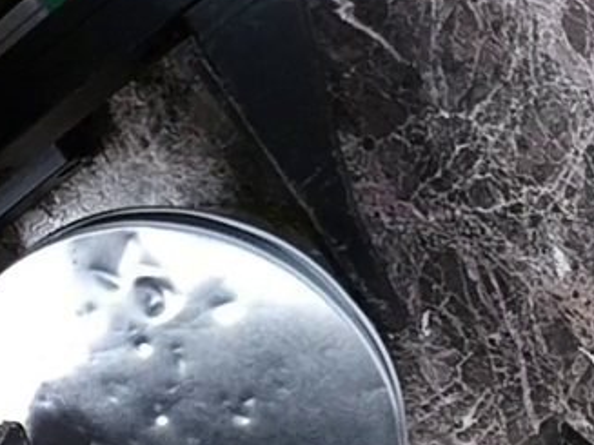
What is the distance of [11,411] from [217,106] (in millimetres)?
94

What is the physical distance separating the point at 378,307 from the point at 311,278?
34mm

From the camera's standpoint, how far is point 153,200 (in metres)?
0.16

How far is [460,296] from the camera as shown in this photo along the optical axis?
0.532ft

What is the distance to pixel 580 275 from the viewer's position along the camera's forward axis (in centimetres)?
16.0

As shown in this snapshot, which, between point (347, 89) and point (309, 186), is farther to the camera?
point (347, 89)

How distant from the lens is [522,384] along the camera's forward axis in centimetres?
16.3

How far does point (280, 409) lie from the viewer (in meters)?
0.10

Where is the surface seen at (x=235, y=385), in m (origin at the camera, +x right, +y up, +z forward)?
(-0.010, -0.026, 0.097)

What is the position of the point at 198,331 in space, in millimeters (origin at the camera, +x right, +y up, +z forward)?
(-15, -17, 96)

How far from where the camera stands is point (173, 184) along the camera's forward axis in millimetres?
163

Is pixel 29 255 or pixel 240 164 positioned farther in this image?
pixel 240 164

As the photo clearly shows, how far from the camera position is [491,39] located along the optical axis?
0.16 metres

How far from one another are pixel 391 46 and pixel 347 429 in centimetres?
10.1

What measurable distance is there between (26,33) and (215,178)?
0.251ft

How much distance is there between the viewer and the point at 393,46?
15.8 centimetres

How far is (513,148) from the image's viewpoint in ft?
0.52

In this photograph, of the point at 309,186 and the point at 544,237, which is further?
the point at 544,237

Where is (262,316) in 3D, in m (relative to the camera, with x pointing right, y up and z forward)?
(-0.005, -0.015, 0.095)

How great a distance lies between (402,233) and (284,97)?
71 mm
